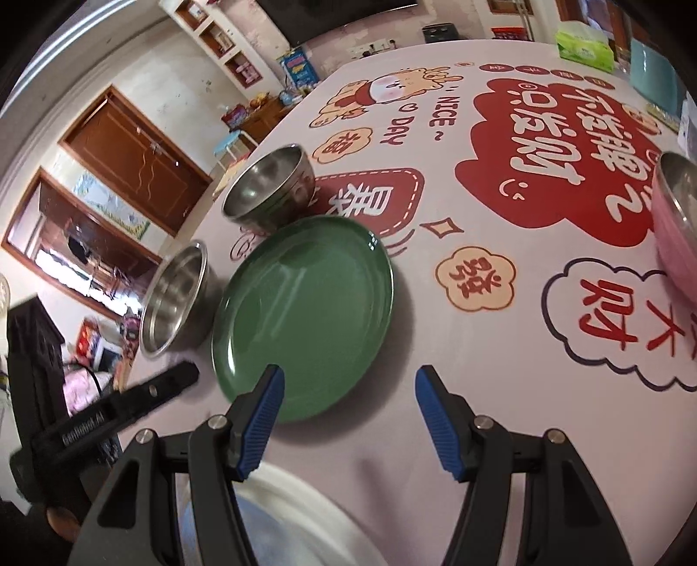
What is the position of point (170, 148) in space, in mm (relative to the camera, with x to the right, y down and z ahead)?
(-2193, -1863, 2316)

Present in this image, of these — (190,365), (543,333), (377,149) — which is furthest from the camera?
(377,149)

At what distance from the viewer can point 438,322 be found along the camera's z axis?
16.5cm

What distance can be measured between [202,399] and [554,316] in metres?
0.311

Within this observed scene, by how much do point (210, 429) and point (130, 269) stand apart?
4073mm

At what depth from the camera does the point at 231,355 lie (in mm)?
222

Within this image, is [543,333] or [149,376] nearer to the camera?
[543,333]

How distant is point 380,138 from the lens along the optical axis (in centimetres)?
28.8

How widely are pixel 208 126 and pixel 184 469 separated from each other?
12.785 feet

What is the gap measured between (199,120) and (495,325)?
3.884 meters

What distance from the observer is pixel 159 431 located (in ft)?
0.812

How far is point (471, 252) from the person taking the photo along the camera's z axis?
0.571 feet

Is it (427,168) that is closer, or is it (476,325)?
(476,325)

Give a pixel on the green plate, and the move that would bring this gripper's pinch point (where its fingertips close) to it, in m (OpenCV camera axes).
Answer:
(305, 314), offset (-0.036, -0.026, 0.080)

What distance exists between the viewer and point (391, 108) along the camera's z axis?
318 millimetres

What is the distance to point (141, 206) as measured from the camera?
228.1cm

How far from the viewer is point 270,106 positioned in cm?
178.8

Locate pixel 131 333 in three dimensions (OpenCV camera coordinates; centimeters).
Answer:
(-210.7, 32.2, 192.1)
